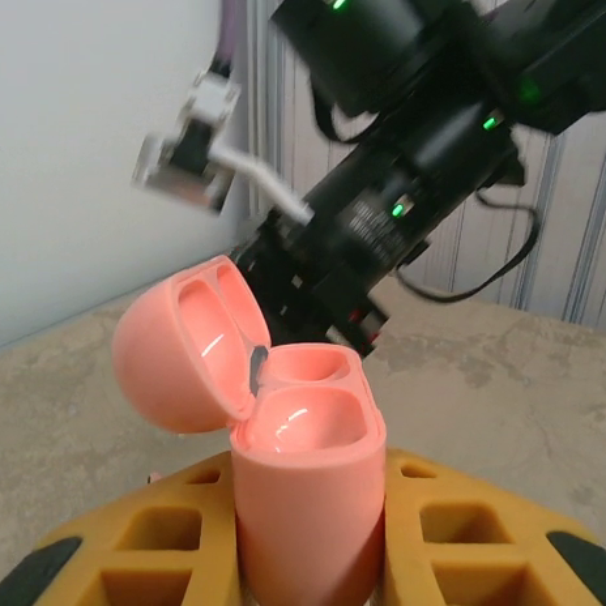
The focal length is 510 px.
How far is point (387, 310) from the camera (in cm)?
69.3
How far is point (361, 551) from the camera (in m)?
0.064
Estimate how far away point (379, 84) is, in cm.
21.9
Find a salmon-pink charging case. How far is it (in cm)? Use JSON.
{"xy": [197, 363], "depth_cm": 6.2}
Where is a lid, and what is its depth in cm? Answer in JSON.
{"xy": [188, 337], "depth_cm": 6.3}
